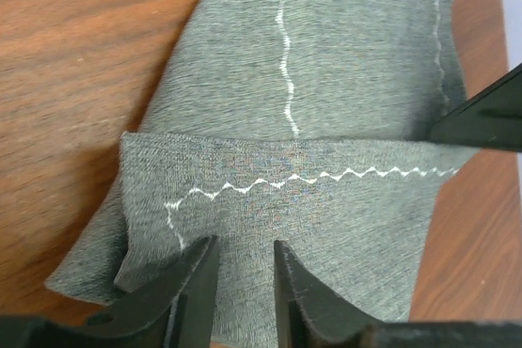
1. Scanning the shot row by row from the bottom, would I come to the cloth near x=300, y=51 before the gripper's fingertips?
No.
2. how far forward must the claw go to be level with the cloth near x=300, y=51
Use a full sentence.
Looking down the gripper's axis, the fingertips are behind the cloth near x=300, y=51 by 9.9 cm.
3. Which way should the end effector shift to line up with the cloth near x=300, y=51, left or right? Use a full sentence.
With respect to the fingers, the cloth near x=300, y=51 is located on the right.
